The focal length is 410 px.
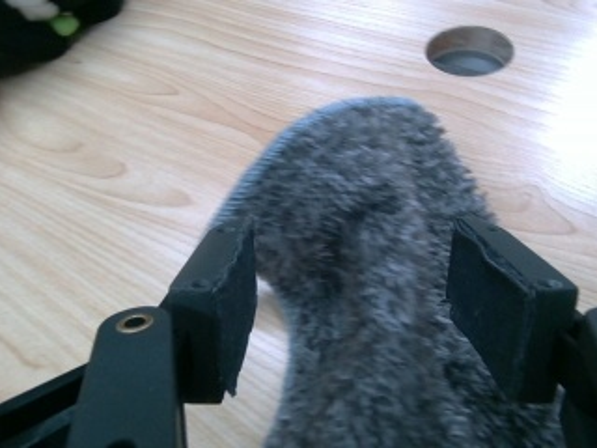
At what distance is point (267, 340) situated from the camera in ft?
0.516

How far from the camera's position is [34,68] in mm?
308

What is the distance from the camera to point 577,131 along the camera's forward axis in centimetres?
18.6

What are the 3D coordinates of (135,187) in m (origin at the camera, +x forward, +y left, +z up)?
(0.218, 0.086, 0.019)

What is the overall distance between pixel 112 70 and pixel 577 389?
313mm

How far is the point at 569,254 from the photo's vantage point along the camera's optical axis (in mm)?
154

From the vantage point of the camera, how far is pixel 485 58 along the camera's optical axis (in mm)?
238

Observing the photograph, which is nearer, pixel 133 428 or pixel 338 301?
pixel 133 428

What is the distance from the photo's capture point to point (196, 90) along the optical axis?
0.840 ft

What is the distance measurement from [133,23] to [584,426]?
36.2 centimetres

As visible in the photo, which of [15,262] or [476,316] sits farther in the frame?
[15,262]

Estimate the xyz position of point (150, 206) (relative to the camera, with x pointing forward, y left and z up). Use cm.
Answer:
(20.9, 7.5, 0.9)

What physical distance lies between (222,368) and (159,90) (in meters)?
0.232

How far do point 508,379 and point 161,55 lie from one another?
0.959 ft

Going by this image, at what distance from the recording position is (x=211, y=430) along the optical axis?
14.4 cm

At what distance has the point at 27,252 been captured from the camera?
0.207 meters

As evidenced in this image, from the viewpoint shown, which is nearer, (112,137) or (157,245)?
(157,245)

